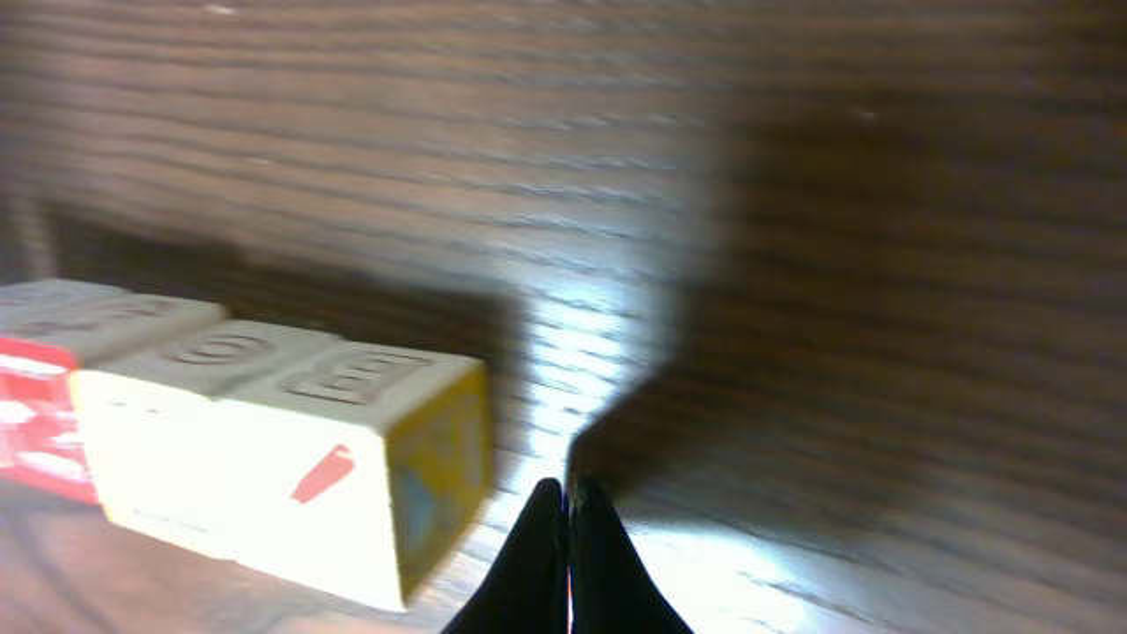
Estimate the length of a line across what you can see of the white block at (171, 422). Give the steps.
Actual size: about 4.0 cm
Opposite edges: (120, 524), (223, 322)
Size in the image = sqrt((223 - 120)^2 + (524 - 322)^2) = 227 px
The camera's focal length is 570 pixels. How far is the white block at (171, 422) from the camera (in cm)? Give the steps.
Distance from the camera = focal length * actual size / size in the image = 570 * 4.0 / 227 = 10.0 cm
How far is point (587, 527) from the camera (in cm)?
7.4
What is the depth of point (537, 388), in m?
0.10
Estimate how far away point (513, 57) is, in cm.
8.3
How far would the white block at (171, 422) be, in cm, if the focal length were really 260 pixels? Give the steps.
Distance from the camera = focal length * actual size / size in the image = 260 * 4.0 / 227 = 4.6 cm
